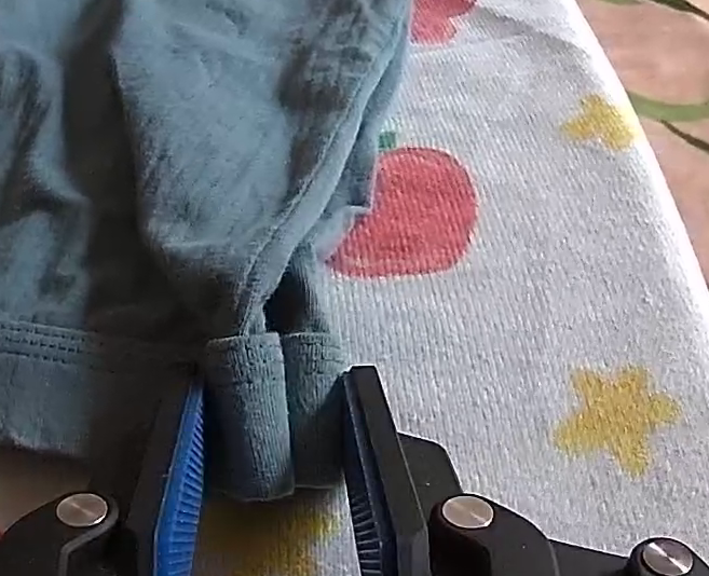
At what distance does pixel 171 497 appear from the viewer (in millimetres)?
85

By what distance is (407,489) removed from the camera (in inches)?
3.48

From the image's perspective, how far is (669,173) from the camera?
0.55m

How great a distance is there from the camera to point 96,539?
0.246 feet

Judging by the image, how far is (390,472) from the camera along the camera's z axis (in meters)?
0.09

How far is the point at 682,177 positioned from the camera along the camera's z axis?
1.775 feet

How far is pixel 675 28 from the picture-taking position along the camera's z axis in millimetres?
718

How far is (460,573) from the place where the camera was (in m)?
0.08
